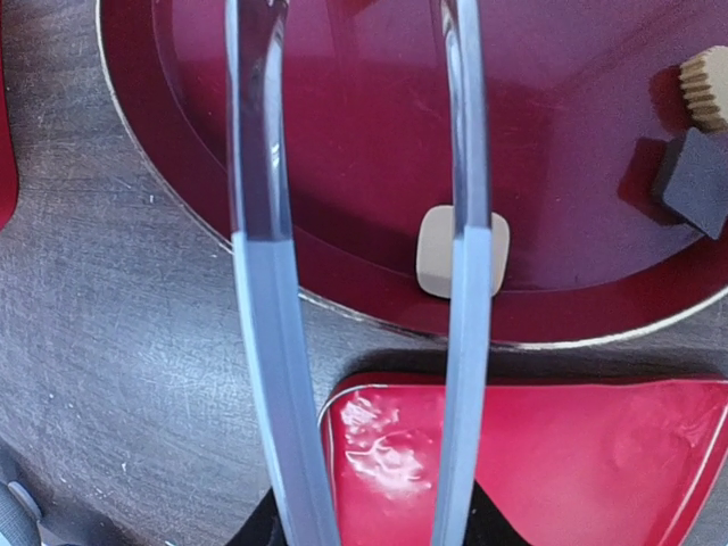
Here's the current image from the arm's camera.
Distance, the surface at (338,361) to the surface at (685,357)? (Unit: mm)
~141 millimeters

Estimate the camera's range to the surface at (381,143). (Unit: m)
~0.117 meters

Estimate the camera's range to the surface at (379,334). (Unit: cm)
~13.4 centimeters

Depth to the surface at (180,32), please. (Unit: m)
~0.117 meters

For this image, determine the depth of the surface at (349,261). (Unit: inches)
~4.8 inches

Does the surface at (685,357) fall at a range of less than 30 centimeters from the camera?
Yes

